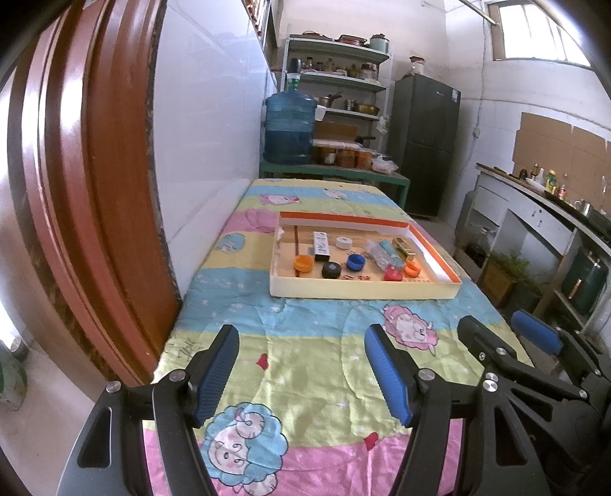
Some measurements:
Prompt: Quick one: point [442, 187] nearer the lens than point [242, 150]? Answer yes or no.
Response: no

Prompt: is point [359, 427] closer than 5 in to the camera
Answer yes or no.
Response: no

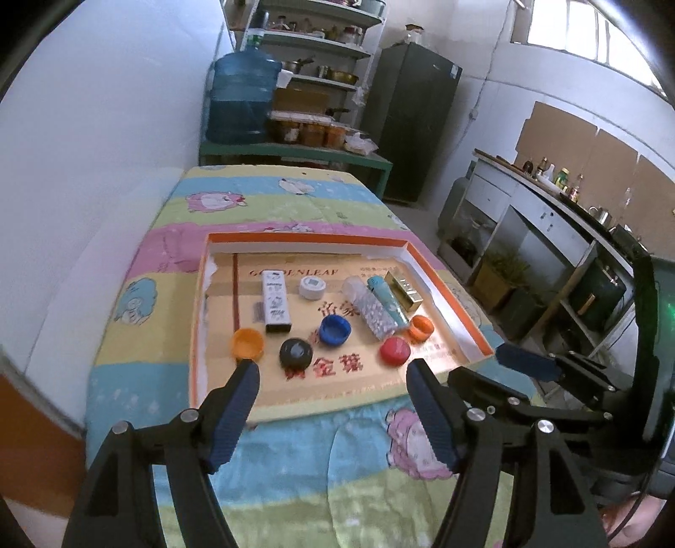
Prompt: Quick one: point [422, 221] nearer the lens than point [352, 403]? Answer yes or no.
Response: no

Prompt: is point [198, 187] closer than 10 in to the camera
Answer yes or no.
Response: no

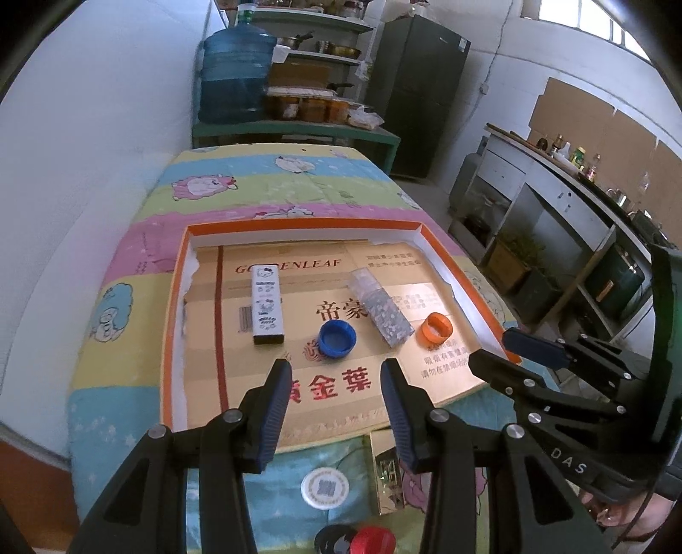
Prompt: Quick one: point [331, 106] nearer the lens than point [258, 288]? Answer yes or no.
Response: no

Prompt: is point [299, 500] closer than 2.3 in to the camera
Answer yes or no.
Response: no

